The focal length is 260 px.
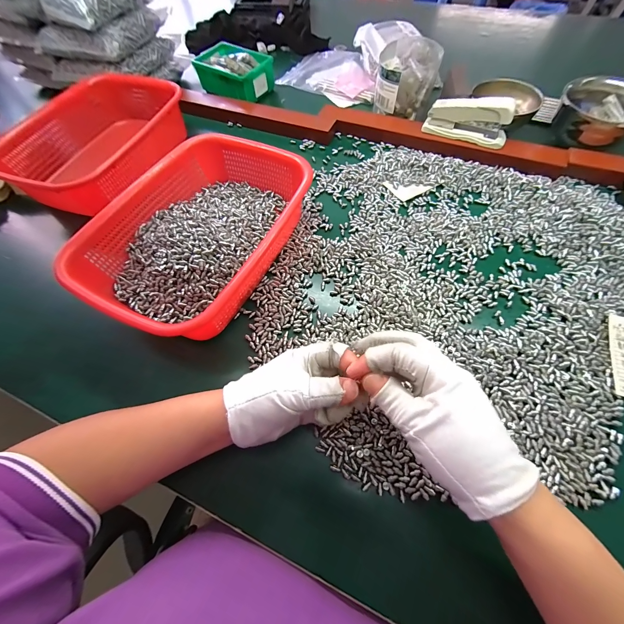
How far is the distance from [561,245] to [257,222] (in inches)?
16.06

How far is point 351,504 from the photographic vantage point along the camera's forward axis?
0.283 metres

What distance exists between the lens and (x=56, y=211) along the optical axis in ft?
1.526

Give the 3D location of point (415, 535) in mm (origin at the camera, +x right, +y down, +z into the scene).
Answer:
(101, 220, 260)

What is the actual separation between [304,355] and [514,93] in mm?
573

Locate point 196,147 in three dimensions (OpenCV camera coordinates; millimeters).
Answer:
(-165, -235, 378)

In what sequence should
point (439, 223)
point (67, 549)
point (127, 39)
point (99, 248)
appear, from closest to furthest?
1. point (67, 549)
2. point (99, 248)
3. point (439, 223)
4. point (127, 39)

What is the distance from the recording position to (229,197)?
0.404 m

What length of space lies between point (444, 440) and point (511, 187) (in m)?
0.405

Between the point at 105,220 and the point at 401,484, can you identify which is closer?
the point at 401,484

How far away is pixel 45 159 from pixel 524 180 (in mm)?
778

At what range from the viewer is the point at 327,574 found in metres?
0.259

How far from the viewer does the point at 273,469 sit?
0.926ft

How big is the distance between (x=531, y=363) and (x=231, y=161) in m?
0.475

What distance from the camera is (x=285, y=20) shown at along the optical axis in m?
0.639

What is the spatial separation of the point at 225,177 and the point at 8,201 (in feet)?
1.197

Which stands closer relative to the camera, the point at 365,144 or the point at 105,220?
the point at 105,220

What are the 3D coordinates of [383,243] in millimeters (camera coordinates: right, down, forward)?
(99, -94, 367)

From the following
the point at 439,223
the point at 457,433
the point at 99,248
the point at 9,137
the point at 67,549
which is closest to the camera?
the point at 457,433

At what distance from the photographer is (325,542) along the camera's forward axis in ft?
0.888

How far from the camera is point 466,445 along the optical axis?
0.158 meters

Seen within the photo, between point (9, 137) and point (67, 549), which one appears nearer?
point (67, 549)

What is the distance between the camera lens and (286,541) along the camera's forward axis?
0.267m
